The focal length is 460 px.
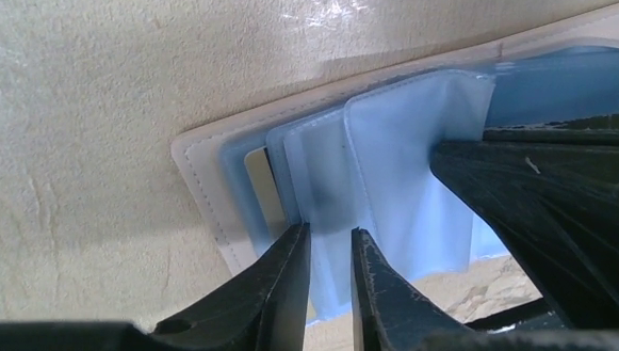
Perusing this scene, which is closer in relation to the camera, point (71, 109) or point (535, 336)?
point (535, 336)

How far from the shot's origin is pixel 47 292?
6.12 inches

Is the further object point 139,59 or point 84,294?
point 84,294

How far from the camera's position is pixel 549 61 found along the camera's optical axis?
133mm

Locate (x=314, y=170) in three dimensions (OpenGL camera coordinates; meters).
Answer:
(0.002, 0.002, -0.141)

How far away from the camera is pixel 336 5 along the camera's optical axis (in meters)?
0.119

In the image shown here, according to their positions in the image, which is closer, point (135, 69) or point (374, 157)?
point (135, 69)

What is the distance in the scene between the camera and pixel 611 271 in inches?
4.20

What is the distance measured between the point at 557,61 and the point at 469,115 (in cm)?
3.2

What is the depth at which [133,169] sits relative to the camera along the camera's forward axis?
135mm

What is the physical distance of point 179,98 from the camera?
12.5cm

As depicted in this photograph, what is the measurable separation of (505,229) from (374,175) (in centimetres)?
4.4

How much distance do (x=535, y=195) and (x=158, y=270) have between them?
123 millimetres

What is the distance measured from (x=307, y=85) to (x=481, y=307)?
0.170m

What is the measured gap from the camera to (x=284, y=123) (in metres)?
0.135

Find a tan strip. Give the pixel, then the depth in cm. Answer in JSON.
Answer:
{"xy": [263, 191], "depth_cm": 14.5}

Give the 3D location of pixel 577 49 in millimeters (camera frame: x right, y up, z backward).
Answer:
(86, 40, -137)

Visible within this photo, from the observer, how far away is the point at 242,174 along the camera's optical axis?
14.1cm
